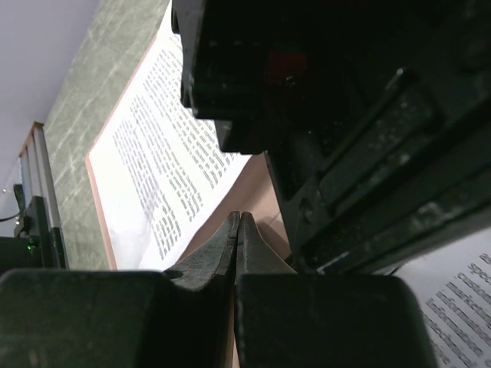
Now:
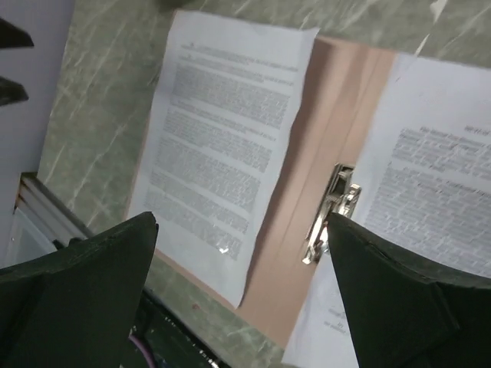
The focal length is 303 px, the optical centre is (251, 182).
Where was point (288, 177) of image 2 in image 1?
hidden
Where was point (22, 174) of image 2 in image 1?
[34, 123]
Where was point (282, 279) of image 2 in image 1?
hidden
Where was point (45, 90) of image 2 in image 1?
[76, 35]
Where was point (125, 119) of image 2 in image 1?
[121, 54]
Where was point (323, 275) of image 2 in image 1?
hidden
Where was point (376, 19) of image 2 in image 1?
out of view
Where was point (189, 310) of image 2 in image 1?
hidden
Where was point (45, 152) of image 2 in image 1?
[57, 101]
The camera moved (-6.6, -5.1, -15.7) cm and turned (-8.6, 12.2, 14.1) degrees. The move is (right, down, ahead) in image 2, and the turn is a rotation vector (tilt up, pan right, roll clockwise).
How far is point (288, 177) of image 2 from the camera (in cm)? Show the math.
Match in image 1: hidden, so can't triangulate
Depth by eye ≈ 30.5 cm
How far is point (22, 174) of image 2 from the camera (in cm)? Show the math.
Match in image 1: (34, 123)
Lens distortion: small
Corrected for the turn = (34, 123) rotated by (8.6, -12.2, -14.1) degrees = (-110, 135)
Parallax in x = -110 − 22 = -132 px
Pixels from centre = -110 − 251 = -361 px
Depth = (focal length × move right − pixels from centre × move ahead) / parallax = (303 × (-6.6) − (-361) × (-15.7)) / (-132) = (-1999.8 − 5667.7) / (-132) = -7667.5 / (-132) = 58.1 cm
